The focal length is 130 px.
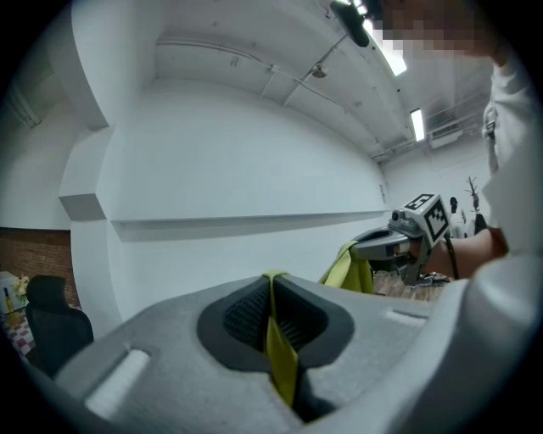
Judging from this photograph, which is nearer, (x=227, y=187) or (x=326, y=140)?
(x=227, y=187)

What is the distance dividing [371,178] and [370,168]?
383mm

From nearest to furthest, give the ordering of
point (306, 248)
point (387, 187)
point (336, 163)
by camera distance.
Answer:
point (306, 248) → point (336, 163) → point (387, 187)

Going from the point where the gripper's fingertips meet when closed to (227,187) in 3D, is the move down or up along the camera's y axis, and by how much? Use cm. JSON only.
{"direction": "up", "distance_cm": 27.0}

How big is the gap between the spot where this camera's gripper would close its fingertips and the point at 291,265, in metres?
1.280

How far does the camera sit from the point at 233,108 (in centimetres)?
110.6

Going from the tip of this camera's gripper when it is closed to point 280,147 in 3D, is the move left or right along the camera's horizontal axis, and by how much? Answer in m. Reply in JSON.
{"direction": "right", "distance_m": 0.083}

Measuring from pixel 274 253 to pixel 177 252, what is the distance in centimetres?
84.3

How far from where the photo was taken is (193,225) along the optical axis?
3.024 feet

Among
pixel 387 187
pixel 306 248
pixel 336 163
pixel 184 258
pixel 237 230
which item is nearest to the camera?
pixel 184 258

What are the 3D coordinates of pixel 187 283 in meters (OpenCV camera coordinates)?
(-0.658, 0.529, 0.817)

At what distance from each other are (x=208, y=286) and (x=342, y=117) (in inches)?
118.88

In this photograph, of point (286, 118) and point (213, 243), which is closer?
point (213, 243)

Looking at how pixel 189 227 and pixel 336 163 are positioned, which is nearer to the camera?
pixel 189 227

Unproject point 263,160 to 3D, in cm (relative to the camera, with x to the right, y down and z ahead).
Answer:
(-8.2, -52.3, 115.9)

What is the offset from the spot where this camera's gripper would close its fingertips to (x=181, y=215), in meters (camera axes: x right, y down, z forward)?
(-0.616, -0.052, 0.652)

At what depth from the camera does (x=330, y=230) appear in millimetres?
1676

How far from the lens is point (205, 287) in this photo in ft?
2.876

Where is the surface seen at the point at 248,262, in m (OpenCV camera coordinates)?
(-0.211, 0.415, 1.082)

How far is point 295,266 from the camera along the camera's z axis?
51.36 inches

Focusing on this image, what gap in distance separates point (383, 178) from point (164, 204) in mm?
5234

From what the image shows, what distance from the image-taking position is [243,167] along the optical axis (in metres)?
1.046

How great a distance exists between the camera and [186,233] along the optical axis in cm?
88.6

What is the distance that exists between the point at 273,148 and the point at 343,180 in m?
1.239

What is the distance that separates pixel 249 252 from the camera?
110.7 cm

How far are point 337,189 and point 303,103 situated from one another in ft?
4.600

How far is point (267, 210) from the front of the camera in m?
1.083
